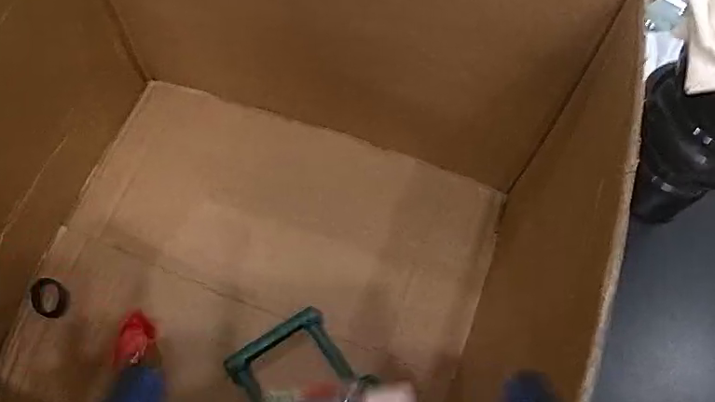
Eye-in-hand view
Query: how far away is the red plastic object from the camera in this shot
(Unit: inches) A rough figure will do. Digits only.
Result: 13
